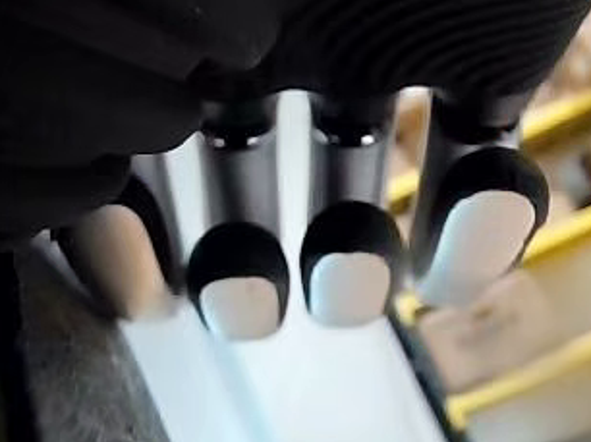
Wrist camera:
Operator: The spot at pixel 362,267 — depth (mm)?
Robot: The depth is 112 mm.
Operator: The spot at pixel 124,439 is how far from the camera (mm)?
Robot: Estimated at 85 mm.
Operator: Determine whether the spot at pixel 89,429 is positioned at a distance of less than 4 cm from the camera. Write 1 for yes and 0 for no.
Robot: 0
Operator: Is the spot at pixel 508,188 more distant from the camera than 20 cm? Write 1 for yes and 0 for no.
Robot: 0
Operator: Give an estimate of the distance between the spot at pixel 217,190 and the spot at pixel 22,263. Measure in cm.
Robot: Estimated: 4.0 cm.
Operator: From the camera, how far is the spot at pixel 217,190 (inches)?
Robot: Depth: 4.6 in.
